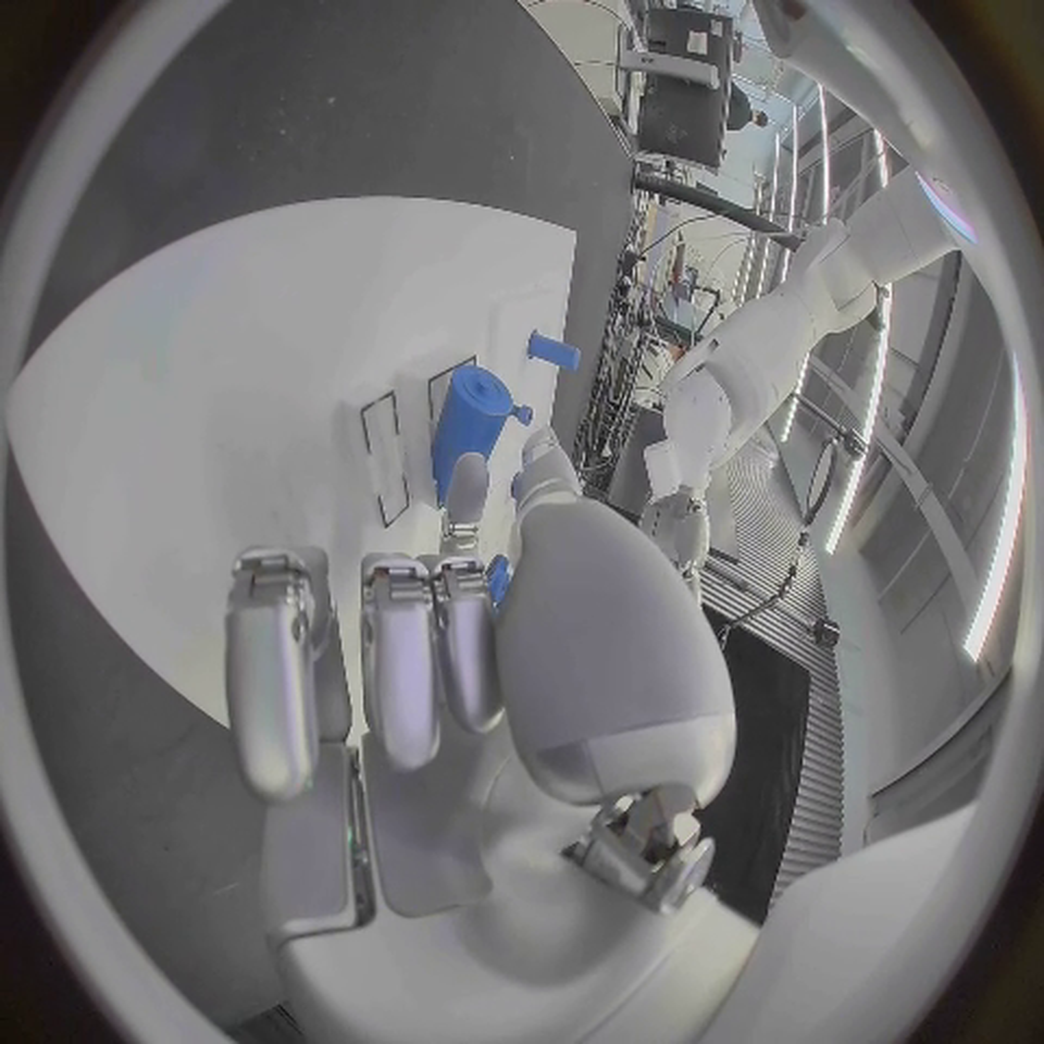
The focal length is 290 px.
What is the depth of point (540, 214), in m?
0.188
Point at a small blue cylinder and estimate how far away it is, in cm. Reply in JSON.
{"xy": [477, 407], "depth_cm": 13.5}
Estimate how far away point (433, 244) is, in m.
0.115
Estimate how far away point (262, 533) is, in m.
0.089
